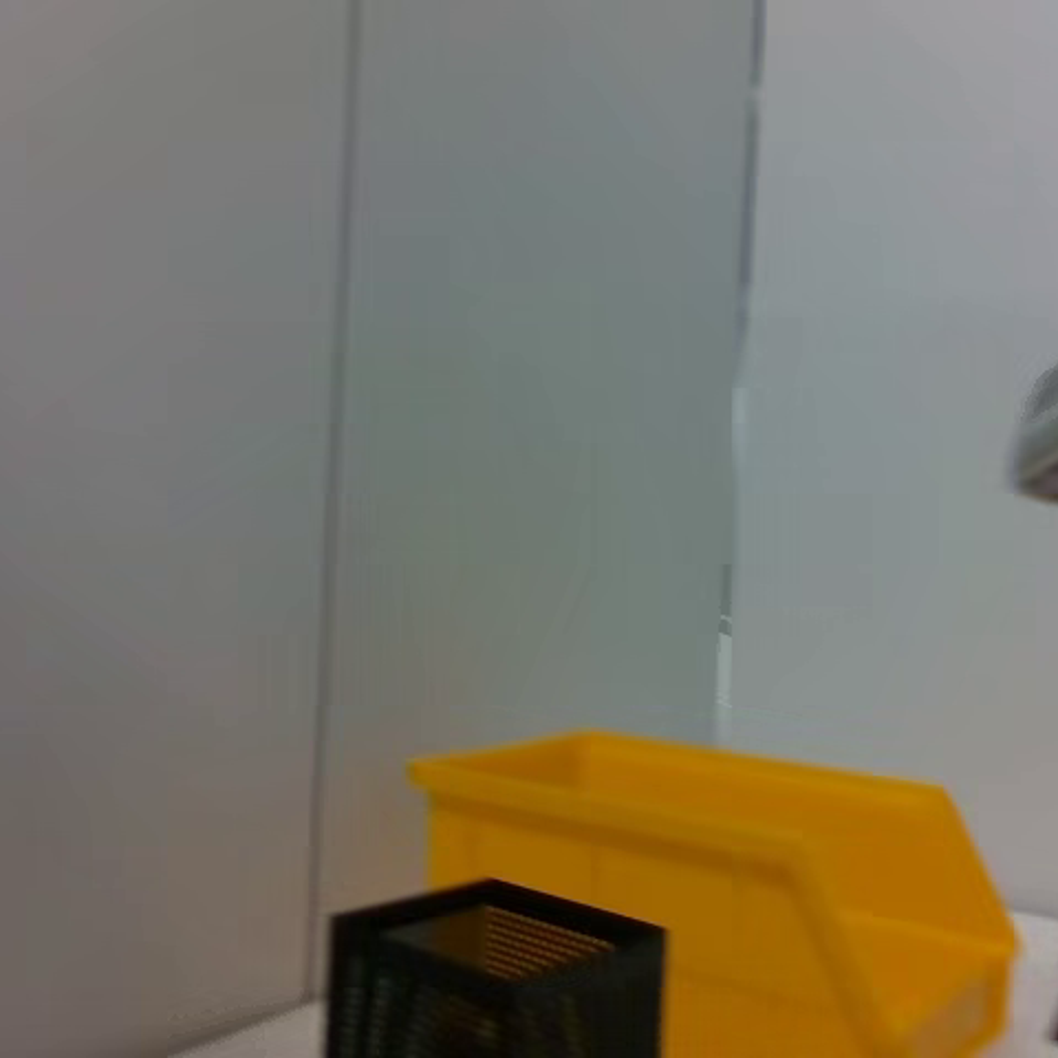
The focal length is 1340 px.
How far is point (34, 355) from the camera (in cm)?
48.5
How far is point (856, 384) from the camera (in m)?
0.86
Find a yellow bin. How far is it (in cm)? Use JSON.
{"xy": [825, 898], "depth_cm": 45.3}
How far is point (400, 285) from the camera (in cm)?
63.4
